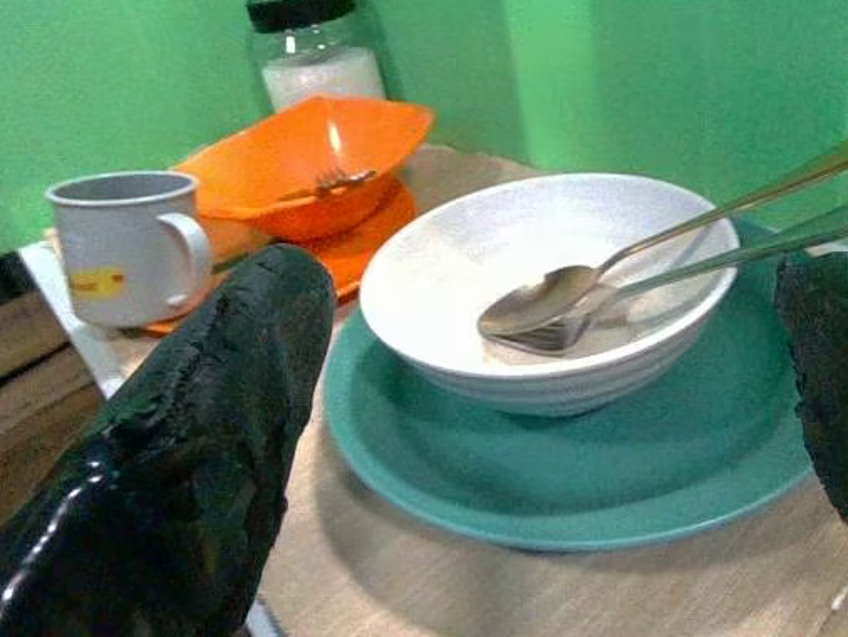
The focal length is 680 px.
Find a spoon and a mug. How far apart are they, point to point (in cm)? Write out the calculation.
Spoon: pixel (530, 305), depth ≈ 31.4 cm
Mug: pixel (134, 247), depth ≈ 37.9 cm
Difference across the image ≈ 22.1 cm
Depth difference = 37.9 - 31.4 = 6.5 cm
Distance = sqrt(difference across the image^2 + depth difference^2) = sqrt(22.1^2 + 6.5^2) = 23.0 cm
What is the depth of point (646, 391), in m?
0.271
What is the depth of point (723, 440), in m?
0.237
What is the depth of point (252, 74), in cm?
65.1
